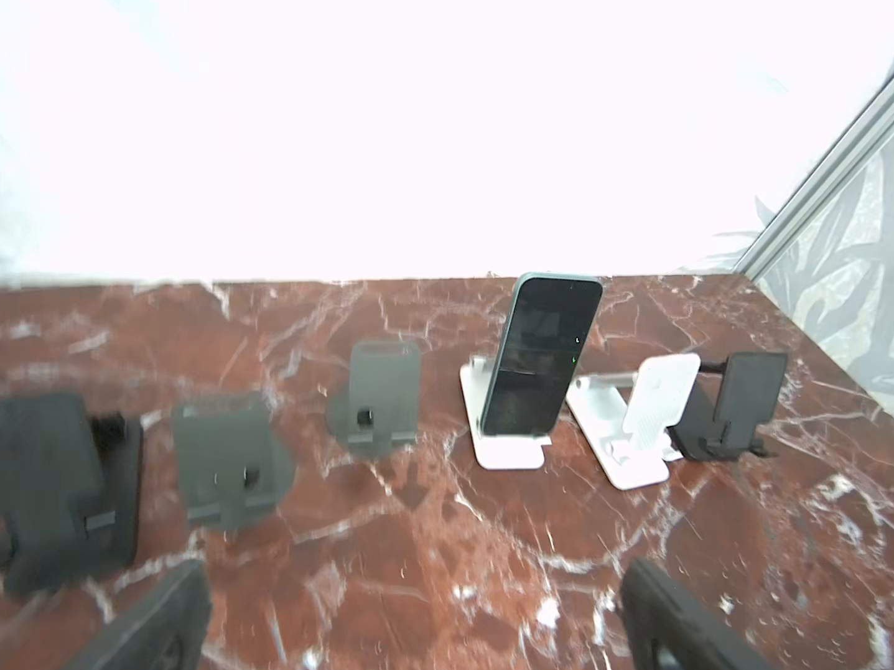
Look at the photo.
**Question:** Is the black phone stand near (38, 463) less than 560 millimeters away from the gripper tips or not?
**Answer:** Yep.

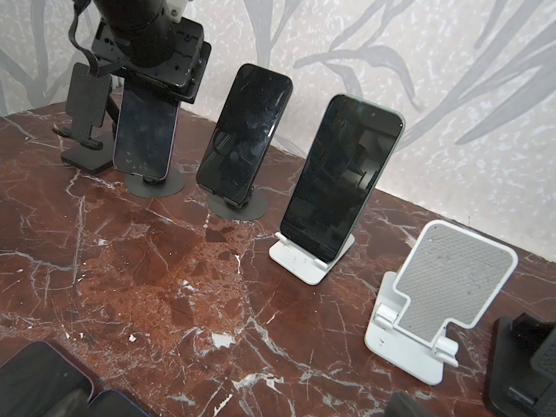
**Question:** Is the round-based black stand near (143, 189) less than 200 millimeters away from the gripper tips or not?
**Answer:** Nope.

